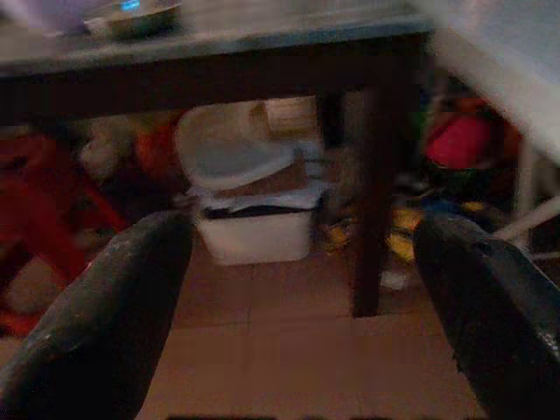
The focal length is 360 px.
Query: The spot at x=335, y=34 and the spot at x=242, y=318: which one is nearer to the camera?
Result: The spot at x=335, y=34
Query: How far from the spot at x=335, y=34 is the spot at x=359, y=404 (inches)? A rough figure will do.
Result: 28 inches
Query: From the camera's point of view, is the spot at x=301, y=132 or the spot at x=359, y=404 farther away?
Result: The spot at x=301, y=132
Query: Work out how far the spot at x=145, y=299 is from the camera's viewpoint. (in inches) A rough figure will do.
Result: 3 inches
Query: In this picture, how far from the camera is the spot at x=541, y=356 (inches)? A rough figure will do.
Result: 2 inches
